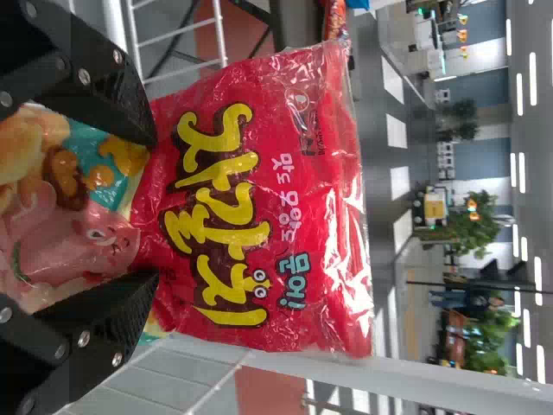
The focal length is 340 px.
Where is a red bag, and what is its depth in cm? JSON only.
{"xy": [248, 213], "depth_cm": 15.6}
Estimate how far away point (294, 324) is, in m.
0.17
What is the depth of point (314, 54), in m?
0.17
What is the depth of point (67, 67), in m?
0.10
